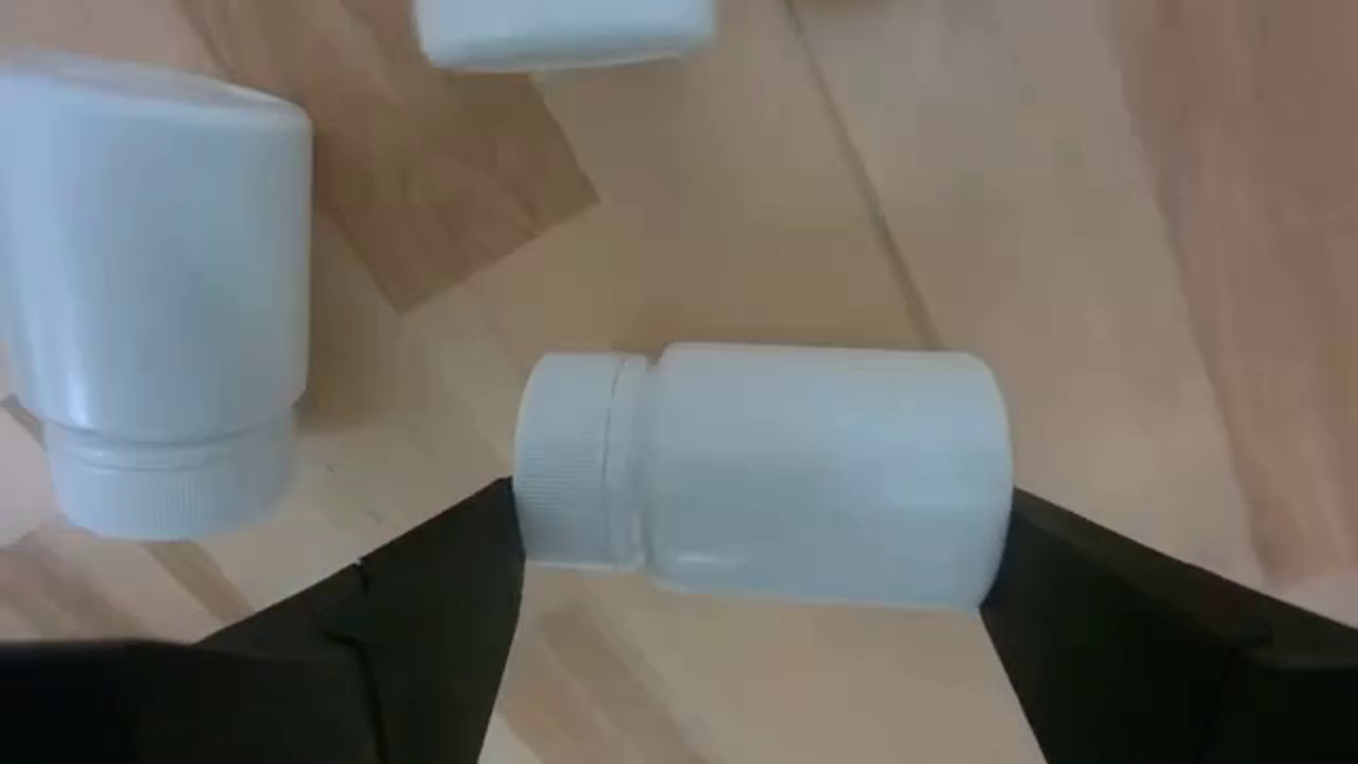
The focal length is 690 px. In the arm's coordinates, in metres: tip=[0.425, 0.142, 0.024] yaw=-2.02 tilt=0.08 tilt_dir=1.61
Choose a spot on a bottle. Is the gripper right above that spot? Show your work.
Bottle: pixel (737, 467)
Going straight down, the gripper lands at: (749, 502)
Offset right in the image ≈ -0.002 m
Offset up in the image ≈ 0.013 m
Image right, in the arm's axes = (cos(yaw), sin(yaw)) = (cos(-2.02), sin(-2.02)) = (-0.434, -0.901)
Image up, in the arm's axes = (-sin(yaw), cos(yaw)) = (0.901, -0.434)
Move = offset right * image right + offset up * image up = -0.002 * (-0.434, -0.901) + 0.013 * (0.901, -0.434) = (0.013, -0.004) m
Target = tip + move = (0.425, 0.142) + (0.013, -0.004) = (0.438, 0.138) m
Length of the move = sqrt(0.013^2 + (-0.004)^2) = 0.014 m
Lined up (within 0.02 m)? 0.014 < 0.02, so yes
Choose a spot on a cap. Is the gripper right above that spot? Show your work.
Cap: pixel (578, 442)
Going straight down, the gripper lands at: (749, 502)
Offset right in the image ≈ -0.025 m
Offset up in the image ≈ 0.015 m
Image right, in the arm's axes = (cos(yaw), sin(yaw)) = (cos(-2.02), sin(-2.02)) = (-0.434, -0.901)
Image up, in the arm's axes = (-sin(yaw), cos(yaw)) = (0.901, -0.434)
Move = offset right * image right + offset up * image up = -0.025 * (-0.434, -0.901) + 0.015 * (0.901, -0.434) = (0.024, 0.016) m
Target = tip + move = (0.425, 0.142) + (0.024, 0.016) = (0.449, 0.158) m
Length of the move = sqrt(0.024^2 + 0.016^2) = 0.029 m
Lined up (within 0.02 m)? 0.029 >= 0.02, so no
